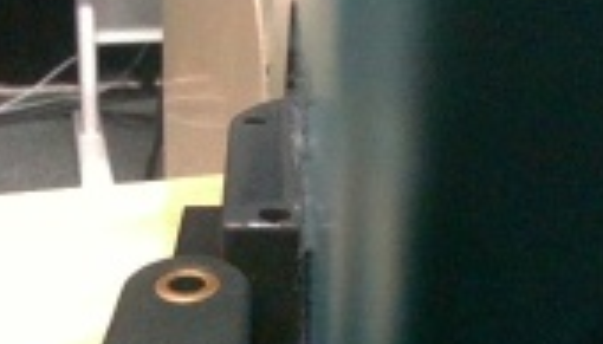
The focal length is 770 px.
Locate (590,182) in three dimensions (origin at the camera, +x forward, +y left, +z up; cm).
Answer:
(4.2, -1.6, -0.1)

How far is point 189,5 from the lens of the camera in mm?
223

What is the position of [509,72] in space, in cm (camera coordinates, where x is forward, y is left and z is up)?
(4.1, -1.1, 0.5)

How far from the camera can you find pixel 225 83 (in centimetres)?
20.2

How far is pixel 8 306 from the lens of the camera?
0.313 metres

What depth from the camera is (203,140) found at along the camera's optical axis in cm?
23.0

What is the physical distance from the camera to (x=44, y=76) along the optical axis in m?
1.962

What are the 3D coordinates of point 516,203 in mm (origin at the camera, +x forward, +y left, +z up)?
(43, -12, -2)

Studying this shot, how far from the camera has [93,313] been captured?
0.312 m

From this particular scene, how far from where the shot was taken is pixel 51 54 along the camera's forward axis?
6.418 ft

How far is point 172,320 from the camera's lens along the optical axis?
0.077 metres

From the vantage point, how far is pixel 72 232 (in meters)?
0.366
